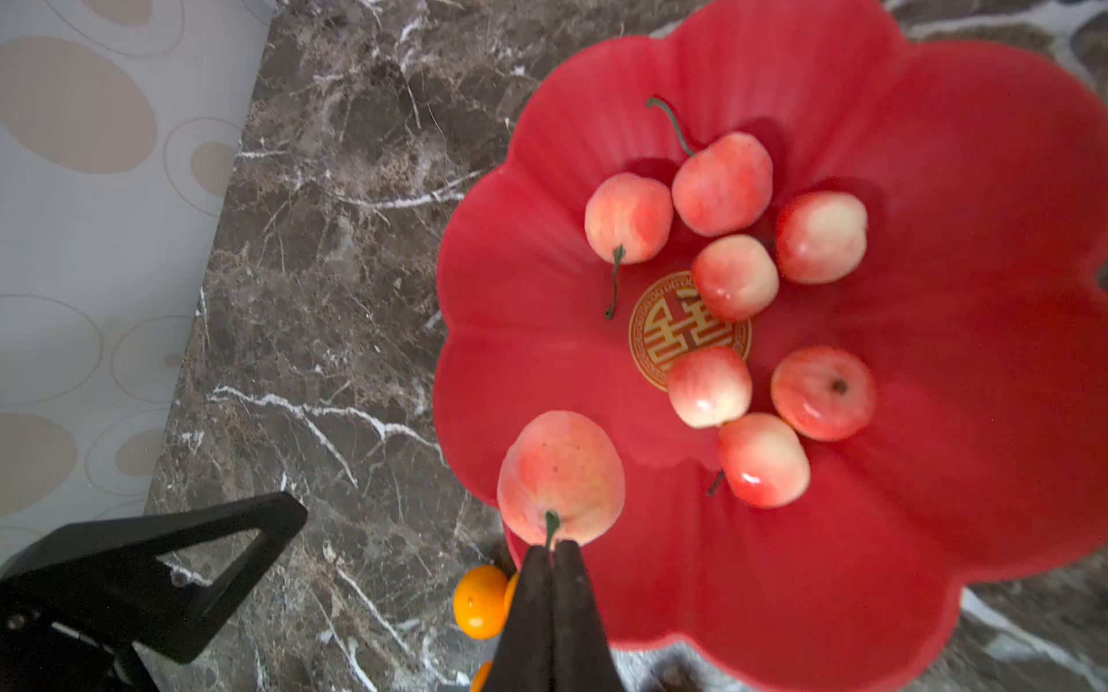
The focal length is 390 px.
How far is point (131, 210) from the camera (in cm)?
41.3
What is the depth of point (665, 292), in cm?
20.7
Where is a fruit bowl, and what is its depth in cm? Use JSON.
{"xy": [988, 180], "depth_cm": 12.8}
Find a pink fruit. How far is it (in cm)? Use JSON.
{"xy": [561, 473], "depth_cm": 11.6}
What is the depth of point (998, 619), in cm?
14.5
